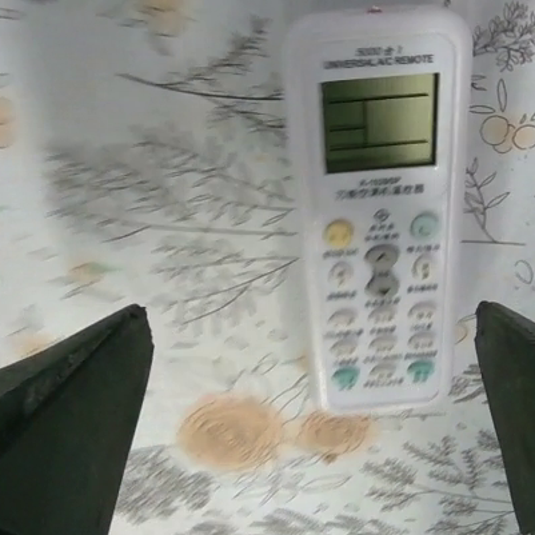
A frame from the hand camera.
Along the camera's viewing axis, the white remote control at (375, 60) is 148 mm out.
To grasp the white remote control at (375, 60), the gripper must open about 47 mm.
